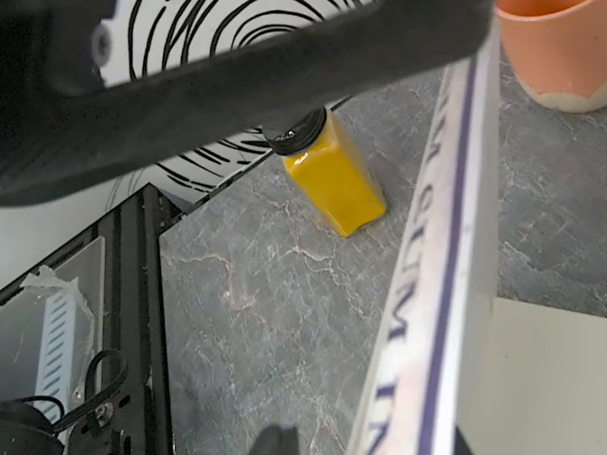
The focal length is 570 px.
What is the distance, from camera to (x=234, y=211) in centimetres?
51.7

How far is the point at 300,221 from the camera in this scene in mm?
465

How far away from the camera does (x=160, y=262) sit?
542 mm

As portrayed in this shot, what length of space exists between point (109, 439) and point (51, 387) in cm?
11.5

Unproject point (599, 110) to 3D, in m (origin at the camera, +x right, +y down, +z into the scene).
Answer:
(0.202, -0.074, 0.362)

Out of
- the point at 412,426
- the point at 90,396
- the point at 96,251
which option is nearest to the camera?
the point at 412,426

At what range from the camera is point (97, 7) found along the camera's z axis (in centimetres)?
8.5

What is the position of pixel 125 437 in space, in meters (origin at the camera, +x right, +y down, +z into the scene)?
(-0.121, 0.132, 0.435)

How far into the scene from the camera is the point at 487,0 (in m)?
0.069

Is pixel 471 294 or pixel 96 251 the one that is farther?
pixel 96 251

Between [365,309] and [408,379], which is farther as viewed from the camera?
[365,309]

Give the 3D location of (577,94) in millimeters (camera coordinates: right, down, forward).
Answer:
(180, -81, 345)

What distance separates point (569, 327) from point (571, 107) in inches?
5.43

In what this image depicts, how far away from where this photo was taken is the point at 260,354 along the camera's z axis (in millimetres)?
422

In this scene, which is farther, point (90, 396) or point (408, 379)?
point (90, 396)

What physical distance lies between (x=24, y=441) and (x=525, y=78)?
349 millimetres

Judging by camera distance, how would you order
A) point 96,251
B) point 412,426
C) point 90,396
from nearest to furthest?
point 412,426 → point 90,396 → point 96,251

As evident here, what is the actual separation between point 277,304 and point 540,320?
0.626 ft

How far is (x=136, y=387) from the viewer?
0.457m

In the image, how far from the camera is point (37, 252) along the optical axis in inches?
24.99

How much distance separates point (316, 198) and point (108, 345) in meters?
0.230

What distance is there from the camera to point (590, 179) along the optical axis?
1.125ft

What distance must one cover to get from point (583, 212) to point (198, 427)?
288 millimetres
